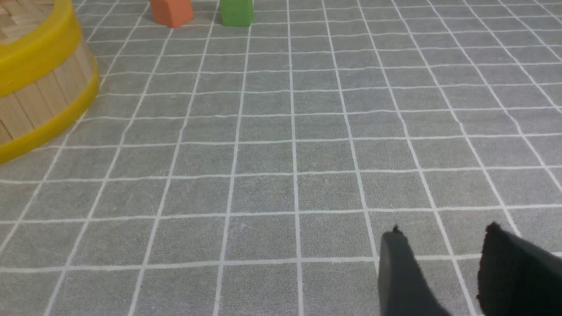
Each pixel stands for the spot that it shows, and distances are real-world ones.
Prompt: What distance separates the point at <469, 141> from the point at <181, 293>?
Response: 25.4 cm

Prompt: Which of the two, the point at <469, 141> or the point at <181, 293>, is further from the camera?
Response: the point at <469, 141>

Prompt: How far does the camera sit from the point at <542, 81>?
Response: 39.7 cm

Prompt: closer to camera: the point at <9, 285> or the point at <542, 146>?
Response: the point at <9, 285>

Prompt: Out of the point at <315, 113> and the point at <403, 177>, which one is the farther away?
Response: the point at <315, 113>

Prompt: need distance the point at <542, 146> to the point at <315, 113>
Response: 19.0 cm

